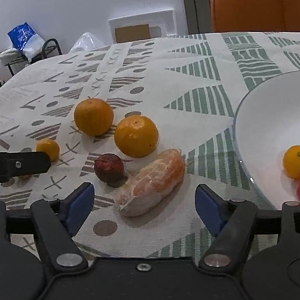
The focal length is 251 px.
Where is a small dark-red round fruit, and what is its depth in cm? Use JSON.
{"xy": [110, 168], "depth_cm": 19.0}
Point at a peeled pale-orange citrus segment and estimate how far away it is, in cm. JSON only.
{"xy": [152, 183], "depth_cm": 16.6}
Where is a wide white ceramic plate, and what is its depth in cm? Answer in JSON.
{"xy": [288, 89], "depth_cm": 19.5}
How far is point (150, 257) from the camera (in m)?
0.140
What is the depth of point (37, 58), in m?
1.635
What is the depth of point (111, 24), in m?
1.528
